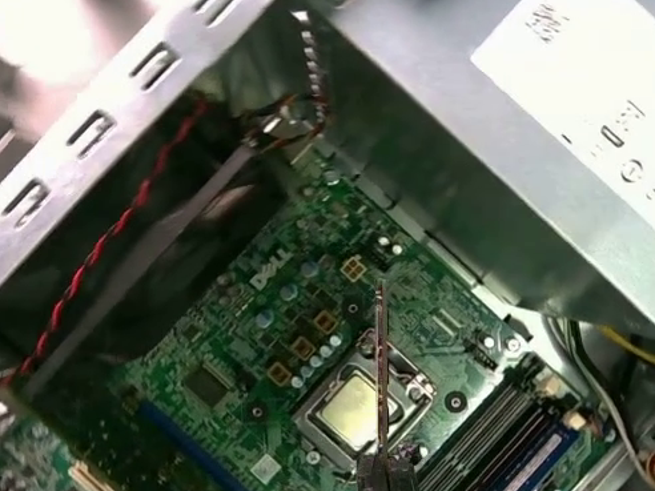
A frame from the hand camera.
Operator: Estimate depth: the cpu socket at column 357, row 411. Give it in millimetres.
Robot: It's about 272mm away.
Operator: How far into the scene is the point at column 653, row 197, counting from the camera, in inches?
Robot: Somewhere near 5.5in.
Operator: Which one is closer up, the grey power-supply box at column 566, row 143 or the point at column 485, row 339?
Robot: the grey power-supply box at column 566, row 143
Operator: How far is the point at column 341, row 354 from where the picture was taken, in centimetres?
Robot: Looks like 27.8cm.
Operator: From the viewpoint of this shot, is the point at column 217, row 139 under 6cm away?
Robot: no
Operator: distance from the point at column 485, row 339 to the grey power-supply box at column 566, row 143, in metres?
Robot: Estimated: 0.160m.
